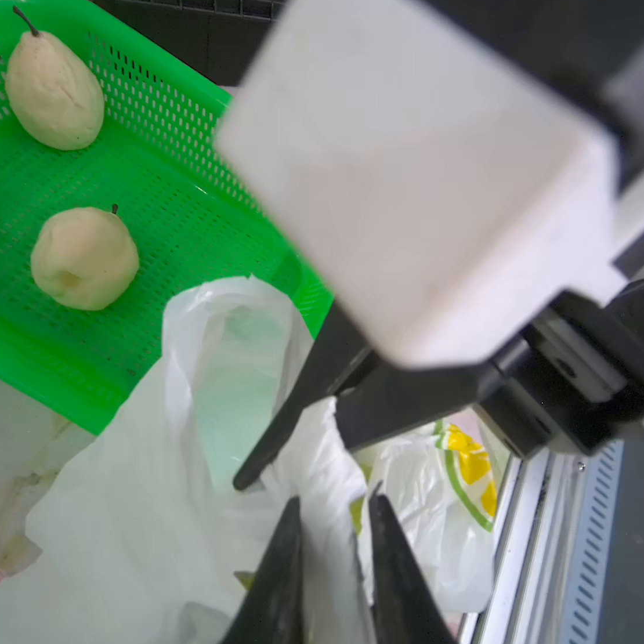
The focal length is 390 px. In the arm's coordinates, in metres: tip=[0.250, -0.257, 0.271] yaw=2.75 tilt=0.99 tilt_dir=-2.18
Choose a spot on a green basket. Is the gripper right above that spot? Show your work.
Green basket: at (151, 201)
Going straight down, the gripper lands at: (339, 519)
Error right in the picture ≈ -0.115 m
Error up in the picture ≈ 0.262 m
Picture right, in the arm's axes = (cos(yaw), sin(yaw)) = (cos(2.75), sin(2.75)) = (-0.924, 0.382)
Picture up, in the arm's axes = (-sin(yaw), cos(yaw)) = (-0.382, -0.924)
Move = error right * picture right + error up * picture up = -0.115 * (-0.924, 0.382) + 0.262 * (-0.382, -0.924) = (0.006, -0.286) m
New position = tip + move = (0.250, -0.257) + (0.006, -0.286) = (0.256, -0.543) m
Length of the move = sqrt(0.006^2 + (-0.286)^2) = 0.286 m
Lined up (within 0.02 m)? 0.286 >= 0.02, so no
